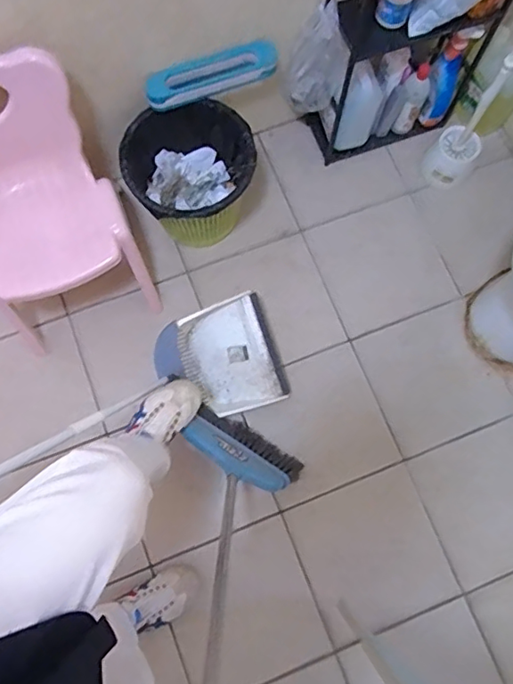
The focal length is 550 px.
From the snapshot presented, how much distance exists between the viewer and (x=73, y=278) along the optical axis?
1076mm

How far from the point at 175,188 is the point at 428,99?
25.38 inches

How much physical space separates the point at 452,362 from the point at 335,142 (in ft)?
1.98

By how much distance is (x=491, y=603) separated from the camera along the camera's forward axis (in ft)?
3.90

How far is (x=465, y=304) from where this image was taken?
133.7cm

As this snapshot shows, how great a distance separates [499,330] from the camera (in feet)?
4.24

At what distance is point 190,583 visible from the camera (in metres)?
1.17

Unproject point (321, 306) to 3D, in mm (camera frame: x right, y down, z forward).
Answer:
(158, -86, 1344)

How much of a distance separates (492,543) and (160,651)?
750mm

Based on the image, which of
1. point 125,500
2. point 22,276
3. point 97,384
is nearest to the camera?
point 125,500

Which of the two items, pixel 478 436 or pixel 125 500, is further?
pixel 478 436

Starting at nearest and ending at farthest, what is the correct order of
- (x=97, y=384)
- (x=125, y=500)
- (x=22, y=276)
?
(x=125, y=500)
(x=22, y=276)
(x=97, y=384)

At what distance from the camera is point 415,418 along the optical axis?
1.26 metres

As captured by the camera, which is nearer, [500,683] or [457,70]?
[500,683]

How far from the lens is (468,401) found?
1.28 meters

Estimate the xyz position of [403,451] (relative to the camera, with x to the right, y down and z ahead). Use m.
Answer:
(0.335, 0.250, 1.245)

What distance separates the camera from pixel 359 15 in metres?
1.02

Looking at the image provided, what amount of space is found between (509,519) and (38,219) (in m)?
1.20

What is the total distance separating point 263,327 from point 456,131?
681 millimetres

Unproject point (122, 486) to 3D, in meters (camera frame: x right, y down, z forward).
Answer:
(-0.142, 0.153, 0.580)

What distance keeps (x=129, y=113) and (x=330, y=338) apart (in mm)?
678

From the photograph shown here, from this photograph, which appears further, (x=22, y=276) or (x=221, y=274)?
(x=221, y=274)

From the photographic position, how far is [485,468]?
1.25 meters
